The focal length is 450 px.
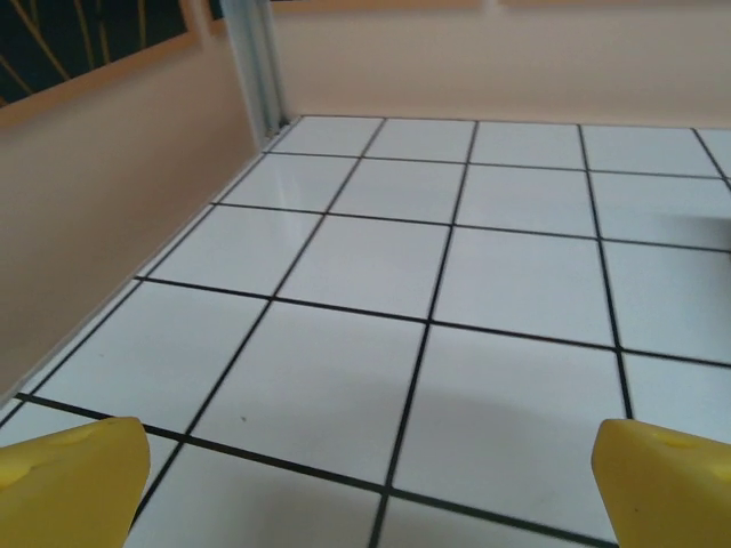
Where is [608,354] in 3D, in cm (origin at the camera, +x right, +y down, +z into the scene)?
(12.6, 4.0, 23.1)

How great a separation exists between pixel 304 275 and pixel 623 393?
0.634ft

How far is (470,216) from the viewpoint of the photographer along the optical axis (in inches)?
13.36

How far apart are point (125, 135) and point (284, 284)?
19.5cm

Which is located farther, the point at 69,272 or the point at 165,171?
the point at 165,171

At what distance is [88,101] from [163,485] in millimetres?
283

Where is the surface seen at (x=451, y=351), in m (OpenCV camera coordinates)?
(0.047, 0.040, 0.242)

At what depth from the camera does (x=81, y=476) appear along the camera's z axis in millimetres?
74

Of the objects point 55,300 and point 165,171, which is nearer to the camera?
point 55,300

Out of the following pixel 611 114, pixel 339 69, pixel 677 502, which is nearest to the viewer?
pixel 677 502

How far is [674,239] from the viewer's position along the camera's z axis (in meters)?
0.30

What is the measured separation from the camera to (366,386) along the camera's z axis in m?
0.23

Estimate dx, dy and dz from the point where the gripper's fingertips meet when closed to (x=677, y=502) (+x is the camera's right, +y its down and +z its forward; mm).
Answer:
(49, 2, -23)

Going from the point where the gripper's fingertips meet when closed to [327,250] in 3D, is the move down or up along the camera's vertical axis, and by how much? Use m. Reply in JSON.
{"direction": "up", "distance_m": 0.053}

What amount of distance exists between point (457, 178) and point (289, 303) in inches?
7.48

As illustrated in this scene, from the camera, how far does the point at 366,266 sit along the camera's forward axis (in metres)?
0.30

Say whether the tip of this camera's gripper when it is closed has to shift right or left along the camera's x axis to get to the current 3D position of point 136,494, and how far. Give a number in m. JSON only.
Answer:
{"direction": "left", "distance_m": 0.048}

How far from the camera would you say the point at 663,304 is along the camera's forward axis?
255mm

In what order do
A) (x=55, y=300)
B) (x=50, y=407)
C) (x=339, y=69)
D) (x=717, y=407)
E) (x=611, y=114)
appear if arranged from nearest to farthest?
(x=717, y=407)
(x=50, y=407)
(x=55, y=300)
(x=611, y=114)
(x=339, y=69)

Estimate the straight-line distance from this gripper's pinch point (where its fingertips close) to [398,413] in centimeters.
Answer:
12.7

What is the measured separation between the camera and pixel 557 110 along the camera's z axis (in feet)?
1.57

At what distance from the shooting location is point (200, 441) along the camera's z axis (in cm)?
21.2

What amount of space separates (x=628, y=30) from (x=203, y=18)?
41.3cm

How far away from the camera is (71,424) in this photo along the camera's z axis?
224 millimetres

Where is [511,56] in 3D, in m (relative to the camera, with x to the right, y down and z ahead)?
(0.152, -0.227, 0.463)

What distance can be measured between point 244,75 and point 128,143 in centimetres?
20.5
